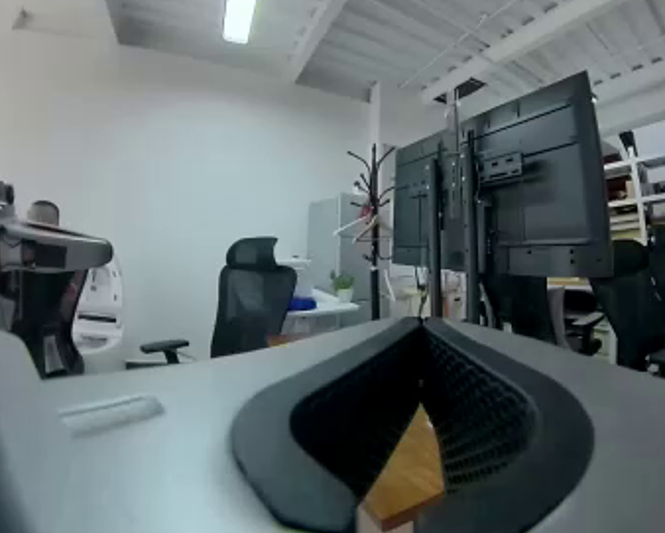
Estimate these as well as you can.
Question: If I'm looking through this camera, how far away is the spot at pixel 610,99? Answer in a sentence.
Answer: Looking through the camera, the spot at pixel 610,99 is about 1.87 m away.

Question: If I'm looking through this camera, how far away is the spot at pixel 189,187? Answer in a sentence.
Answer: Looking through the camera, the spot at pixel 189,187 is about 2.37 m away.

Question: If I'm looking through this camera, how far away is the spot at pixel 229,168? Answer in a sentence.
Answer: Looking through the camera, the spot at pixel 229,168 is about 2.48 m away.

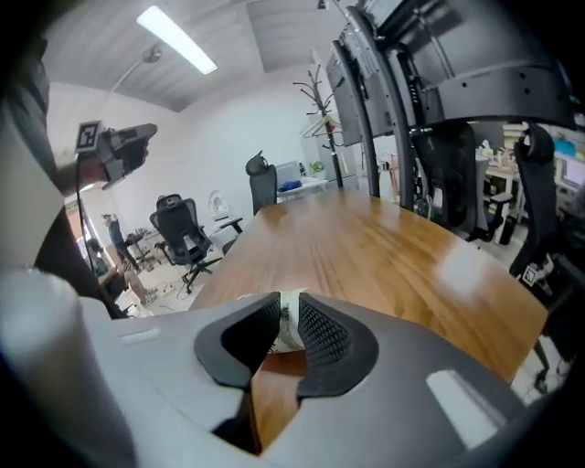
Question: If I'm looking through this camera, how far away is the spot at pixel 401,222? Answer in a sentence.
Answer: Looking through the camera, the spot at pixel 401,222 is about 0.30 m away.

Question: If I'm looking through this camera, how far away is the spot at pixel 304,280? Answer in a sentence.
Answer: Looking through the camera, the spot at pixel 304,280 is about 0.23 m away.

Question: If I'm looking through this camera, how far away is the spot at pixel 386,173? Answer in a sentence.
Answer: Looking through the camera, the spot at pixel 386,173 is about 1.47 m away.

